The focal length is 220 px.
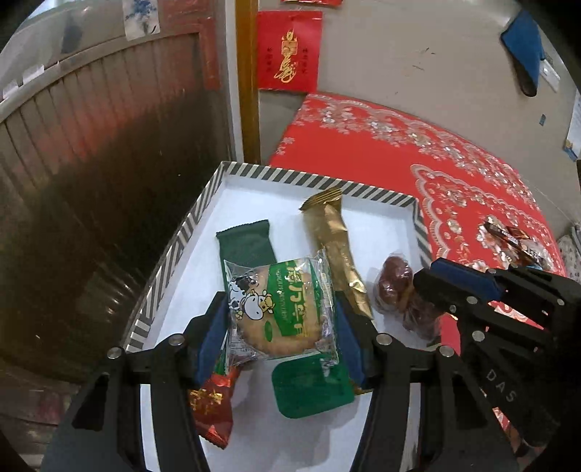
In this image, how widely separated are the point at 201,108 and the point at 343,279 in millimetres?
483

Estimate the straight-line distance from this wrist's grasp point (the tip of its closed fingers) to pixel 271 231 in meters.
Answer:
0.101

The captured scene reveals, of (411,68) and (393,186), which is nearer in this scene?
(393,186)

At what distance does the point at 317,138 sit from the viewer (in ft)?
1.149

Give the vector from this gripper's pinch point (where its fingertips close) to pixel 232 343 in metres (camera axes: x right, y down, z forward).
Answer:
(-0.023, 0.018, -0.028)

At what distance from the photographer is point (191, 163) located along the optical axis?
18.52 inches

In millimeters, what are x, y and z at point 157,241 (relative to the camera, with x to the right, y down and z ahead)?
(-246, 7, 407)

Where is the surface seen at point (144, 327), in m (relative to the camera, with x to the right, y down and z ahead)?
(-0.100, 0.066, 0.134)

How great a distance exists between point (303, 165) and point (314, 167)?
0.016 meters

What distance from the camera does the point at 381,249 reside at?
216 millimetres

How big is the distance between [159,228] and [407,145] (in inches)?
20.88

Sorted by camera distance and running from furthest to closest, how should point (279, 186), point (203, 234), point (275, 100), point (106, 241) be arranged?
point (275, 100)
point (106, 241)
point (279, 186)
point (203, 234)

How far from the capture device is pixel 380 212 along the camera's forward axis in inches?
9.38

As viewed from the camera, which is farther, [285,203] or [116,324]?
[116,324]

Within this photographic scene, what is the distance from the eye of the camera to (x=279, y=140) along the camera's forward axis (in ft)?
2.339

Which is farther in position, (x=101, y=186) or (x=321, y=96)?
(x=321, y=96)

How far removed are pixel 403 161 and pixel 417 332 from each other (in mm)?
304

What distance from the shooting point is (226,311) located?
10.4 centimetres

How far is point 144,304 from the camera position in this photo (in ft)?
0.442

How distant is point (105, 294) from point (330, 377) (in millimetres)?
349

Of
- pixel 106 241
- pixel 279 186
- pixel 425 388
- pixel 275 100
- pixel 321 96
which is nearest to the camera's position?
pixel 425 388

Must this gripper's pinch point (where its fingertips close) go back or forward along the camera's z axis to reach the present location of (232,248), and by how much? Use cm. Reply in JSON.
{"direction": "forward", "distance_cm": 7.1}

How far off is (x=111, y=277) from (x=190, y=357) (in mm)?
326

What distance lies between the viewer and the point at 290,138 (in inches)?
13.58

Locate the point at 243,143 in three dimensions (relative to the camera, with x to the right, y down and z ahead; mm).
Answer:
(-114, -302, 663)

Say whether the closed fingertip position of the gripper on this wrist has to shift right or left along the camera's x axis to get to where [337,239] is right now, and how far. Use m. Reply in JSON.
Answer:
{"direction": "right", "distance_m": 0.048}

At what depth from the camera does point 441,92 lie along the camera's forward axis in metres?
0.419
